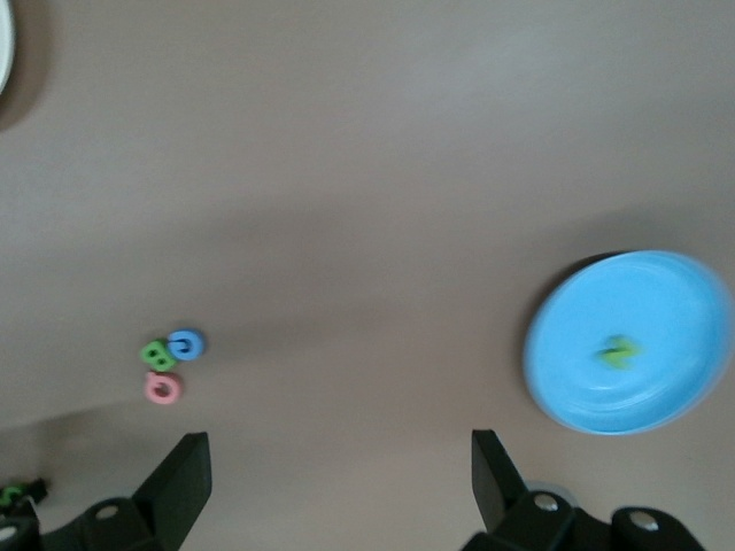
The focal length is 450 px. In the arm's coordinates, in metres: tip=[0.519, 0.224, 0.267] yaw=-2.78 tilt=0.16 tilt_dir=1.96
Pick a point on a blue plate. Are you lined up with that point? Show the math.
Blue plate: at (628, 343)
Going straight down, the gripper lands at: (354, 263)
Offset right in the picture ≈ 0.279 m
Offset up in the picture ≈ -0.090 m
Picture right, in the arm's axes = (cos(yaw), sin(yaw)) = (cos(-2.78), sin(-2.78)) = (-0.935, -0.354)
Picture up, in the arm's axes = (-sin(yaw), cos(yaw)) = (0.354, -0.935)
Move = offset right * picture right + offset up * picture up = 0.279 * (-0.935, -0.354) + (-0.090) * (0.354, -0.935) = (-0.293, -0.015) m
New position = tip + move = (0.519, 0.224) + (-0.293, -0.015) = (0.226, 0.209) m
Distance to move = sqrt((-0.293)^2 + (-0.015)^2) = 0.293 m
Lined up (within 0.02 m)? 0.293 >= 0.02, so no
